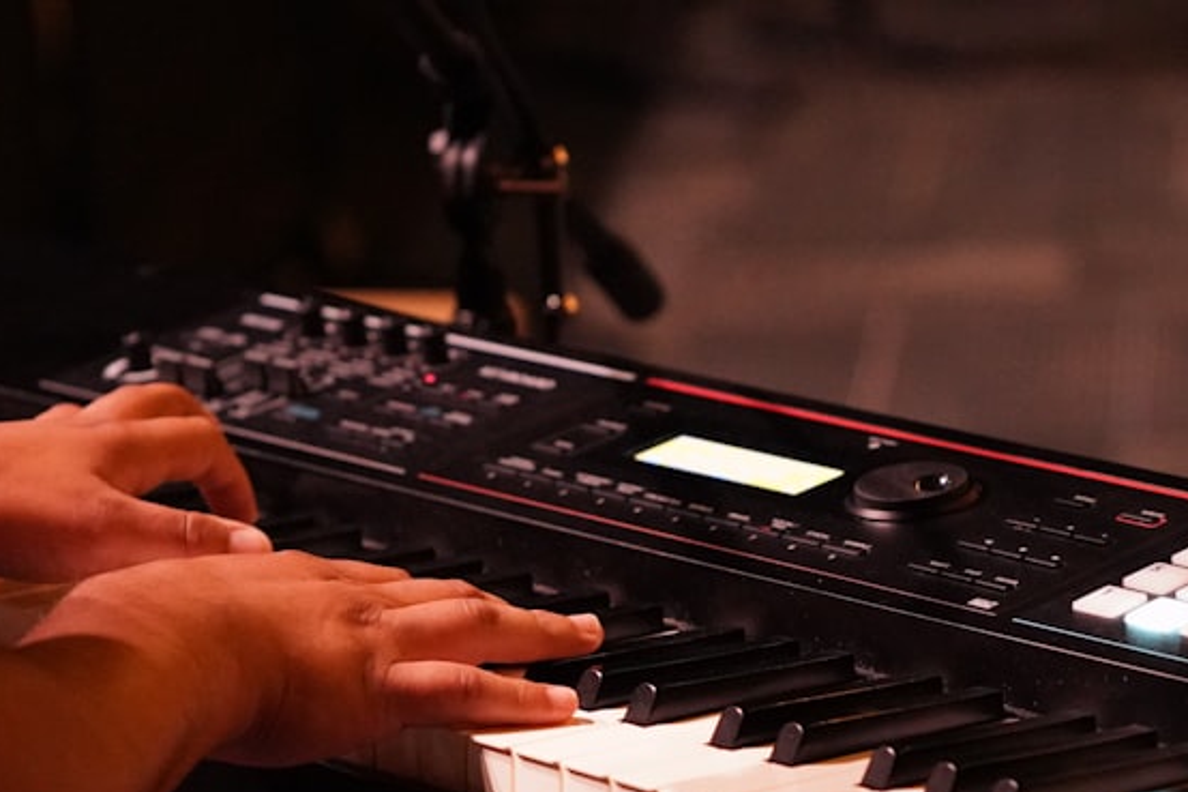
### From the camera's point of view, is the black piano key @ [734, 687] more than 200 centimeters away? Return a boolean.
False

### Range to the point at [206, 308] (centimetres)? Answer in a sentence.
The point at [206, 308] lies at roughly 157 centimeters from the camera.

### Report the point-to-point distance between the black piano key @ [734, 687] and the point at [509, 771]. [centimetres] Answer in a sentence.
Measured point to point, the black piano key @ [734, 687] and the point at [509, 771] are 8 centimeters apart.

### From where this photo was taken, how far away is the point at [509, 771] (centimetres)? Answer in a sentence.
Along the camera's viewing axis, the point at [509, 771] is 119 centimeters out.

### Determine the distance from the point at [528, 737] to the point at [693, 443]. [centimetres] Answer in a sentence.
The 3D distance between the point at [528, 737] and the point at [693, 443] comes to 21 centimeters.

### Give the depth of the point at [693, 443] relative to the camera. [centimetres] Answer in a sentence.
The point at [693, 443] is at a depth of 138 centimeters.

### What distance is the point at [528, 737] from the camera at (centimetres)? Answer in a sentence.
The point at [528, 737] sits 120 centimeters from the camera.

